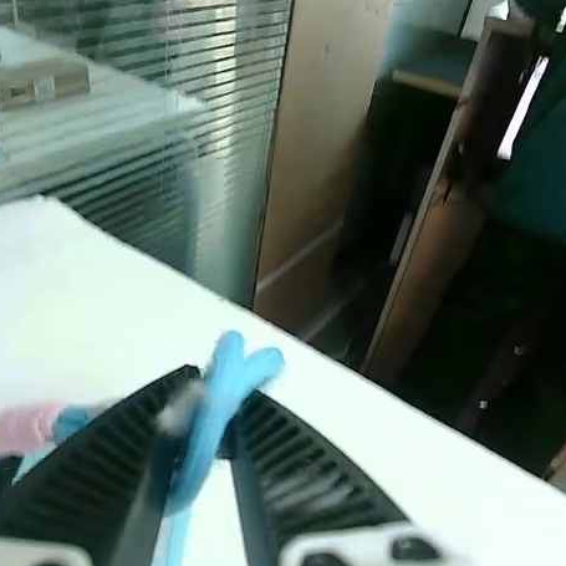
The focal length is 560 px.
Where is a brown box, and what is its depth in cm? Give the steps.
Position in the image: (6, 87)
Opposite edges: (29, 62), (36, 102)
Apparent size = √((36 - 29)² + (102 - 62)²) = 41 px
Actual size ≈ 5.0 cm
Distance from the camera = focal length · actual size / apparent size = 560 · 5.0 / 41 = 68.3 cm
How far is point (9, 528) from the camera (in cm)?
8.7
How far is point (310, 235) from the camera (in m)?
1.54
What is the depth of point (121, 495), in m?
0.10
